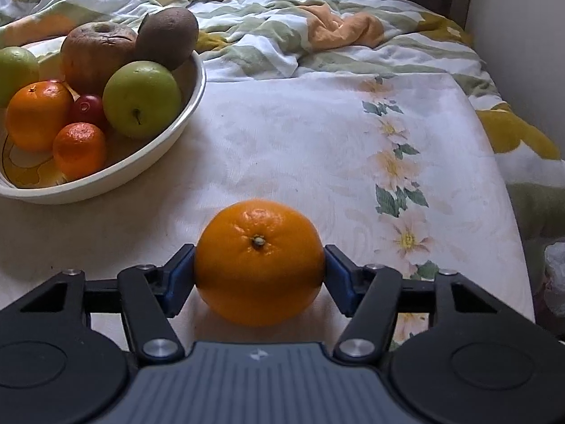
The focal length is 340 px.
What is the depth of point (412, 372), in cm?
4.6
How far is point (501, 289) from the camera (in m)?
0.144
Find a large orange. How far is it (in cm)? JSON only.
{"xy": [260, 261], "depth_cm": 11.1}
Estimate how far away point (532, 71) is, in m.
0.616
